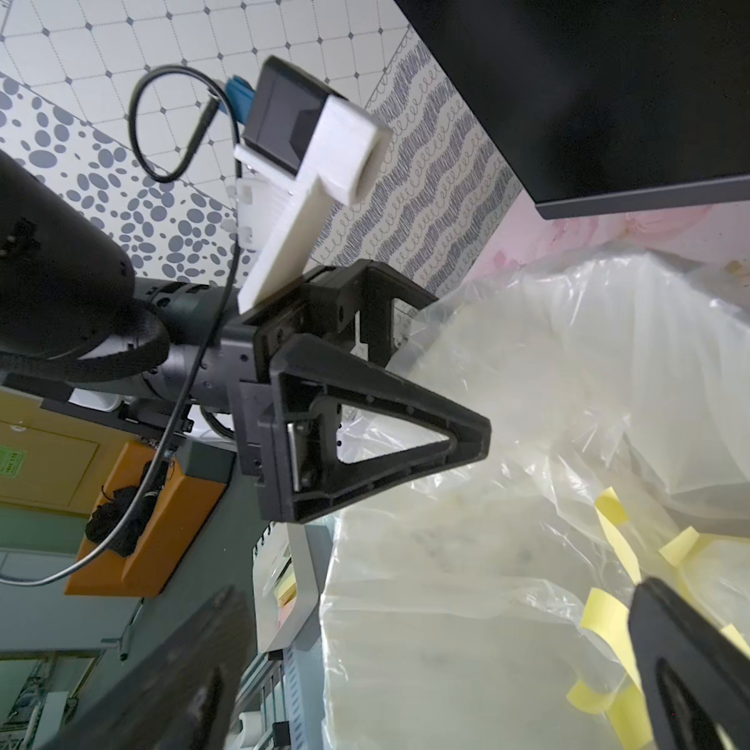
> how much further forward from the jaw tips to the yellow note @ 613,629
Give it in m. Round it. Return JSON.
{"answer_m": 0.04}
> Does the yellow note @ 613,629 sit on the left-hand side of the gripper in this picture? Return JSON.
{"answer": false}
